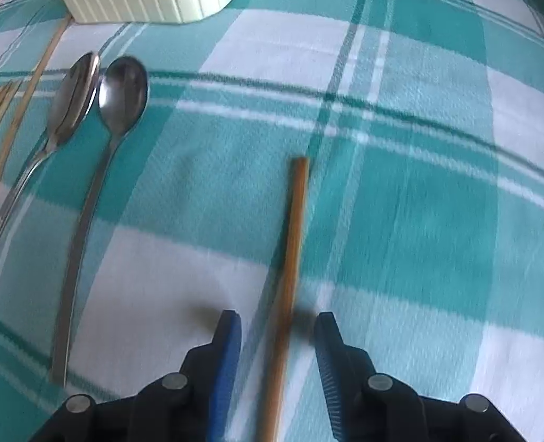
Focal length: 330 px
### Please tell me the depth of the point at (268, 10) as seen from the camera. [inches] Digits only.
7.8

### Need the camera-distance difference: the point at (388, 81) minus the point at (39, 360). [inches] Digits only.
1.8

### Is the point at (229, 288) more than 11 inches from where the picture was taken? Yes or no?
No

